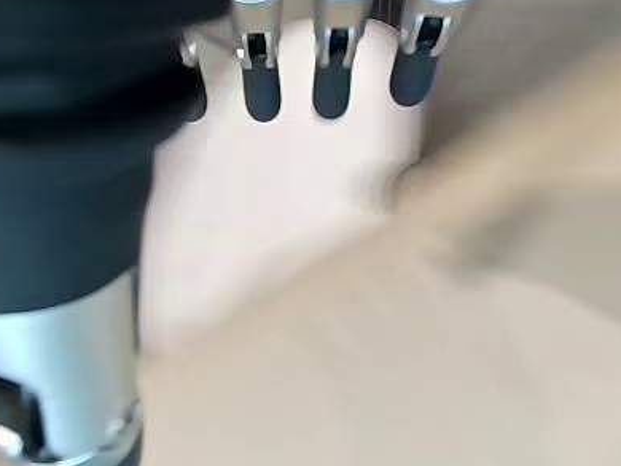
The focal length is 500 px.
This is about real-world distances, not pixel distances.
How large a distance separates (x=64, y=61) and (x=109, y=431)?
0.061 metres

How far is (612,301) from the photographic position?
7.67 inches

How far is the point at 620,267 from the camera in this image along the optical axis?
0.645ft

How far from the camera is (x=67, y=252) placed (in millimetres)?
61

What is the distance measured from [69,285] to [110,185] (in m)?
0.016

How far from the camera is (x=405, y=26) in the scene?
158 millimetres

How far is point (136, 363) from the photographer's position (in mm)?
83

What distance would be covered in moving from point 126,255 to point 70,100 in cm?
2.8

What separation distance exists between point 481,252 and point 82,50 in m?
0.214

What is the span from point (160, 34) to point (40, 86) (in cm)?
1.5

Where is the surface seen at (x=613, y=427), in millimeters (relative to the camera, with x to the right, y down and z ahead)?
(96, 62, 180)

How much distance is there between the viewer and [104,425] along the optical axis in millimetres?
80

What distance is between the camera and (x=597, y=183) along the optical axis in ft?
0.702

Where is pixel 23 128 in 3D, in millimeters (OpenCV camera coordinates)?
(-31, -11, 49)

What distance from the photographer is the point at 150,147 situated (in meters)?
0.062

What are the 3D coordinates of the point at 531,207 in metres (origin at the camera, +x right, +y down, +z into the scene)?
(0.092, -0.011, 0.229)

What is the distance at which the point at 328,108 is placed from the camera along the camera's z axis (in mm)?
171
